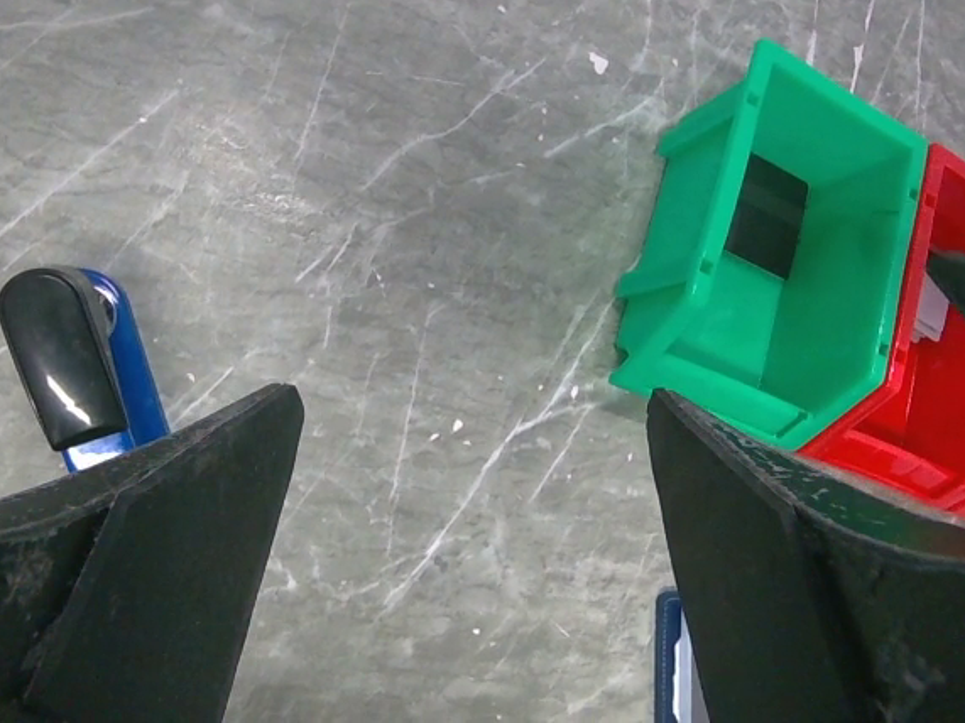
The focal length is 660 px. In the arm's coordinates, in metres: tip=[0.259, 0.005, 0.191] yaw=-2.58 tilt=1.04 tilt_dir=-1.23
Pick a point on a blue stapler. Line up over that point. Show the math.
Blue stapler: pixel (66, 318)
Going straight down, the gripper lands at: (372, 407)
Gap right in the image ≈ -0.118 m
Gap up in the image ≈ 0.030 m
Image right, in the arm's axes = (cos(yaw), sin(yaw)) = (cos(-2.58), sin(-2.58)) = (-0.846, -0.533)
Image up, in the arm's axes = (-sin(yaw), cos(yaw)) = (0.533, -0.846)
Move = gap right · image right + gap up · image up = -0.118 · (-0.846, -0.533) + 0.030 · (0.533, -0.846) = (0.116, 0.038) m
Goal = tip + move = (0.259, 0.005) + (0.116, 0.038) = (0.375, 0.043) m
Distance to move = √(0.116² + 0.038²) = 0.122 m
Already lined up (within 0.02 m)? 0.122 ≥ 0.02, so no
